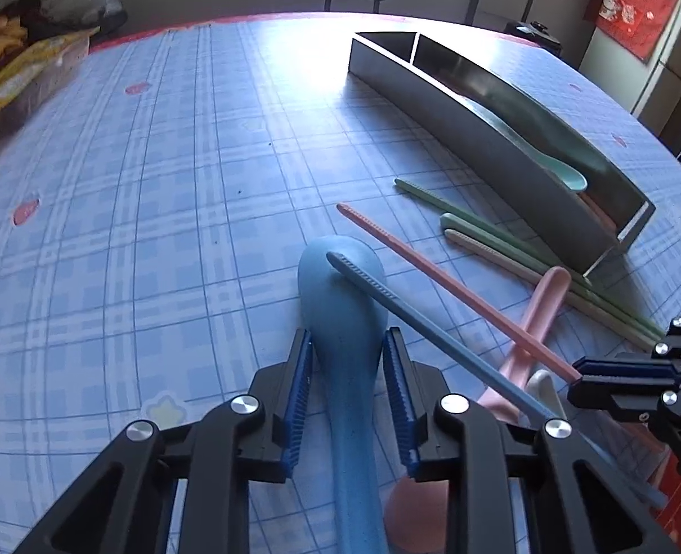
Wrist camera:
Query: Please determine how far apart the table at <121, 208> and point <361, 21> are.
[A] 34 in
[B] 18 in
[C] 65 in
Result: [B]
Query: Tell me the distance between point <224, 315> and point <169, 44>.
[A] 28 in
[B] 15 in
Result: [B]
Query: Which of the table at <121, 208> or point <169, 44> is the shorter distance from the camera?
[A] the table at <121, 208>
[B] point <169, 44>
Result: [A]
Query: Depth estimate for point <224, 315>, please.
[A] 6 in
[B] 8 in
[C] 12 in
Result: [A]
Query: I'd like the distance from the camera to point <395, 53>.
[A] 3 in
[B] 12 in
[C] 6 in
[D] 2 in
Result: [B]
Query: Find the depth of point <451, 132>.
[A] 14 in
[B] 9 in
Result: [B]
